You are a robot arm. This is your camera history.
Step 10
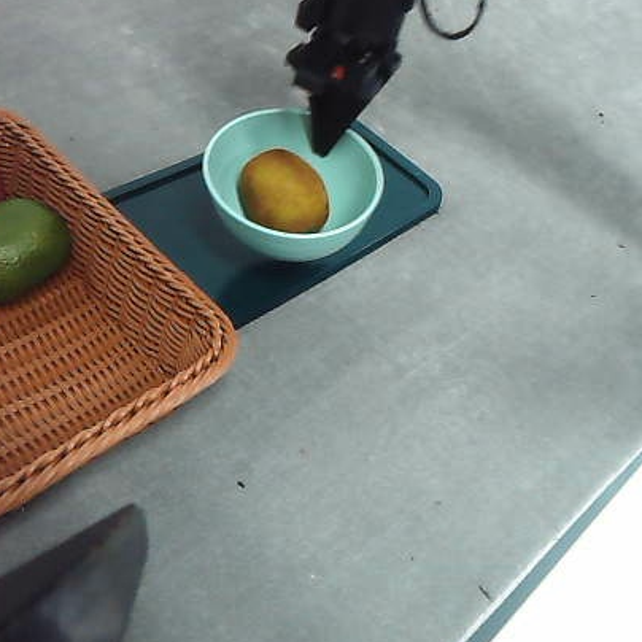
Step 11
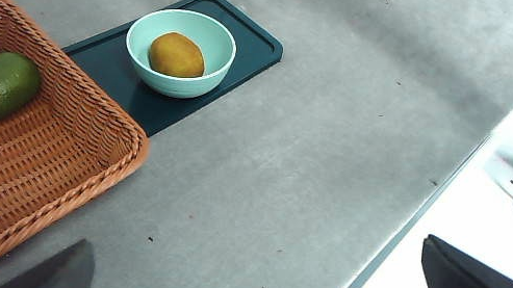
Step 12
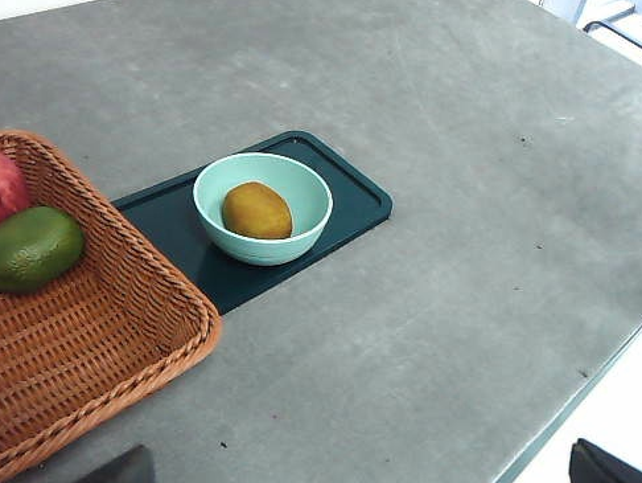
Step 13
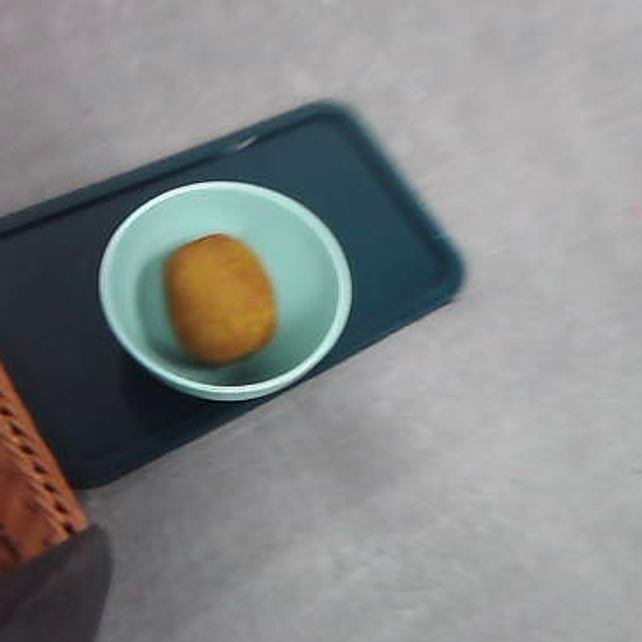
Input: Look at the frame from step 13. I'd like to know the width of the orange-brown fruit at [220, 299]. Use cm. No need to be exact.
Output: Roughly 5 cm.
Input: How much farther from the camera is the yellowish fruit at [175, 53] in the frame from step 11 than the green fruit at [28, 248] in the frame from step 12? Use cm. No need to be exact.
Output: 8 cm.
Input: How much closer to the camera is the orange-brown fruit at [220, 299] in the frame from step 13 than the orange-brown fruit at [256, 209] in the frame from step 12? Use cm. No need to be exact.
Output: 13 cm.
